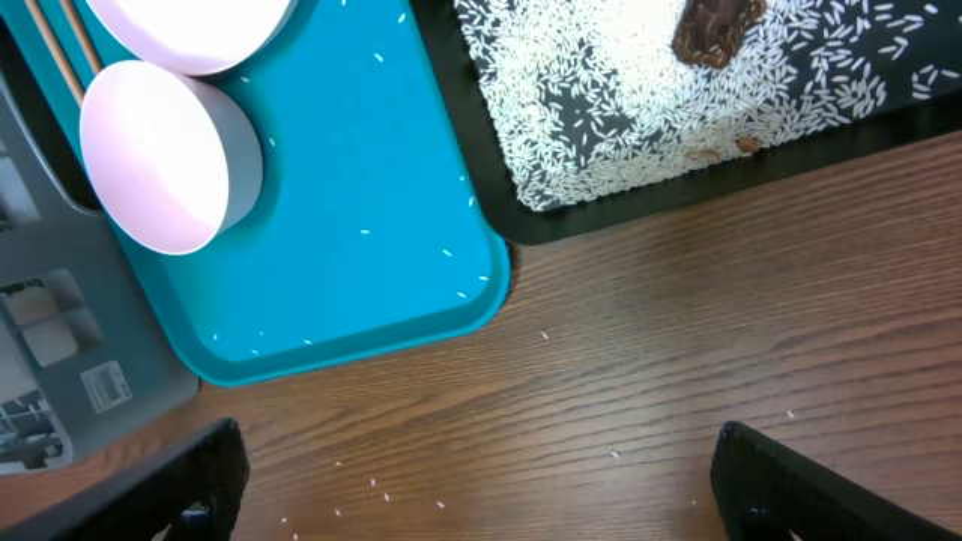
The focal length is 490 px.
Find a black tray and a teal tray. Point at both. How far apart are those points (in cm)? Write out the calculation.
Black tray: pixel (926, 119), depth ≈ 21.1 cm
Teal tray: pixel (358, 271), depth ≈ 33.5 cm
Gap across the image ≈ 28.6 cm
Depth gap = 33.5 − 21.1 = 12.4 cm
Straight-line distance = √(gap across the image² + depth gap²) = √(28.6² + 12.4²) = 31.2 cm
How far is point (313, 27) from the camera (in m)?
0.292
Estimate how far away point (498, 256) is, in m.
0.290
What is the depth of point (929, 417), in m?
0.257
